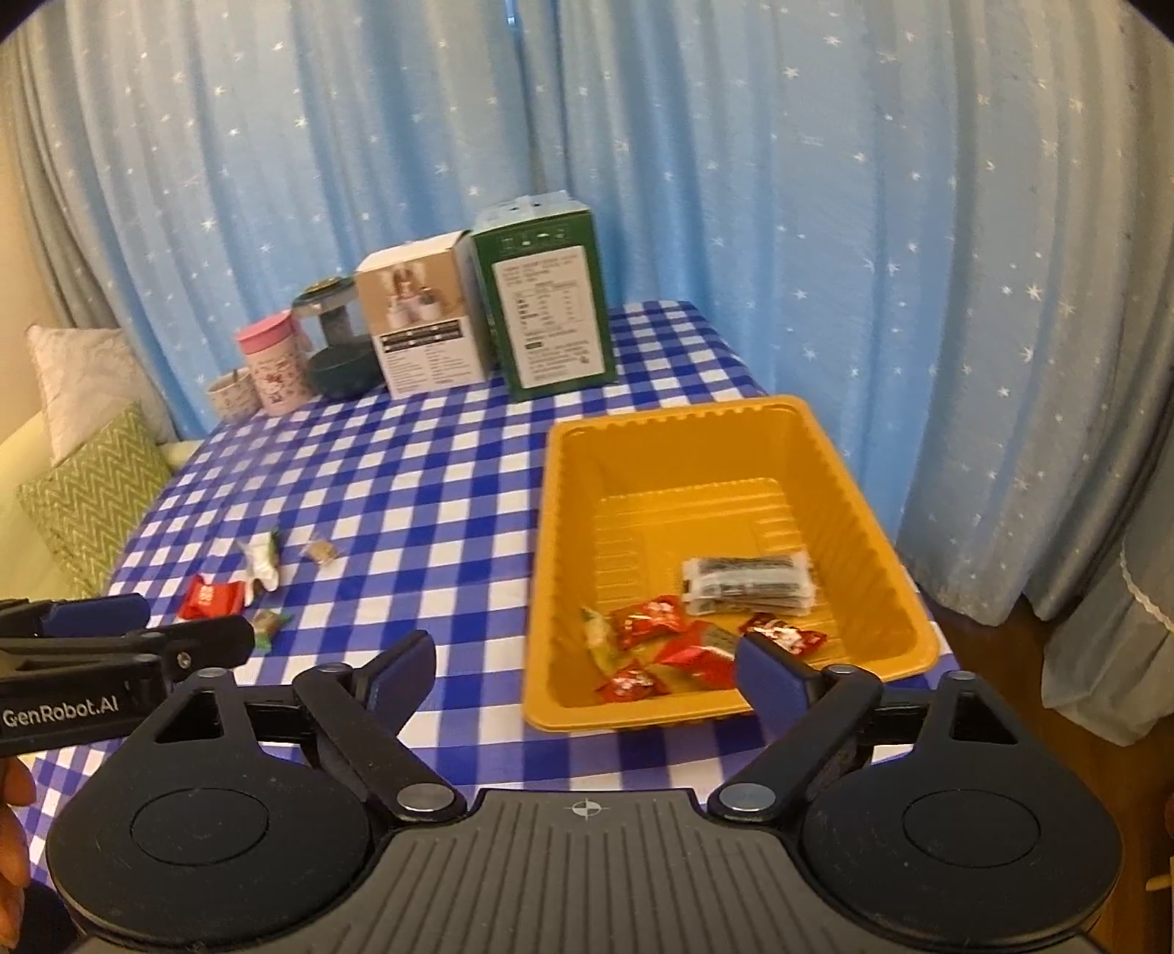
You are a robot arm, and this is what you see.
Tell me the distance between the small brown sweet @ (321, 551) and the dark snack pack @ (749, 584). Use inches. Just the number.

14.4

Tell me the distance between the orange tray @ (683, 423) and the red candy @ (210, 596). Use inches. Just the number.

17.5

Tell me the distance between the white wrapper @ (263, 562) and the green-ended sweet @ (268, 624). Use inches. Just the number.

3.0

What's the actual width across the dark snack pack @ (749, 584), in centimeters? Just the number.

3.6

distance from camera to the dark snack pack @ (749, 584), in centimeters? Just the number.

34.1

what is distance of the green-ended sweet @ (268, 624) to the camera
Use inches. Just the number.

15.4

